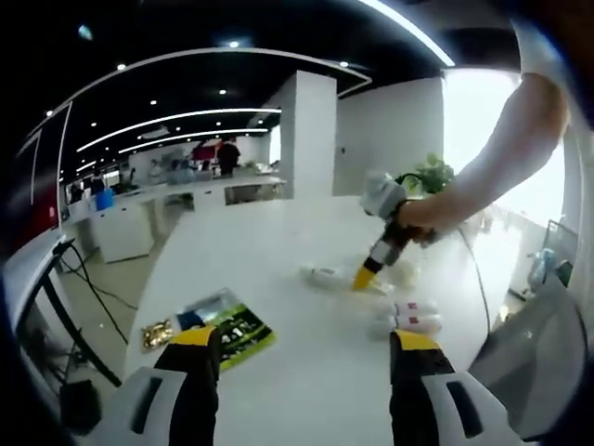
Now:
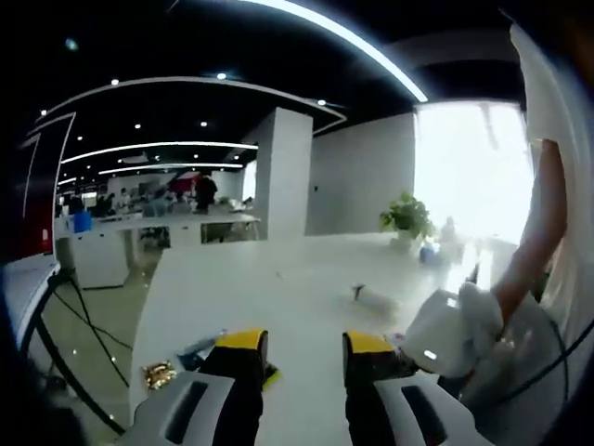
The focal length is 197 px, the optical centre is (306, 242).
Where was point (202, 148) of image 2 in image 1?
[224, 115]
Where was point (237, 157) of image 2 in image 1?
[261, 121]
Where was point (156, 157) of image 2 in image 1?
[177, 129]
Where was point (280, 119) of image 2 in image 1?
[302, 82]
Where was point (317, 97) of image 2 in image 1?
[339, 59]
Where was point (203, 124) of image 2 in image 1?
[222, 92]
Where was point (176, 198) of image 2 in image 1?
[201, 165]
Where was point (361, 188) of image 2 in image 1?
[389, 150]
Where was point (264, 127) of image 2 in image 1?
[286, 91]
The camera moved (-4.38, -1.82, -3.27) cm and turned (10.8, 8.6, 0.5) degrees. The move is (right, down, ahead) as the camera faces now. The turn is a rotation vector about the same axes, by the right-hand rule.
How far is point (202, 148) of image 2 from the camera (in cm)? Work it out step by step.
Same point in image 1: (224, 115)
Lens distortion: too large to triangulate
Depth by eye: about 436.4 cm
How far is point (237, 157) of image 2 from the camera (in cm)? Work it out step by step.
Same point in image 1: (261, 121)
Lens distortion: too large to triangulate
Depth by eye: about 473.6 cm
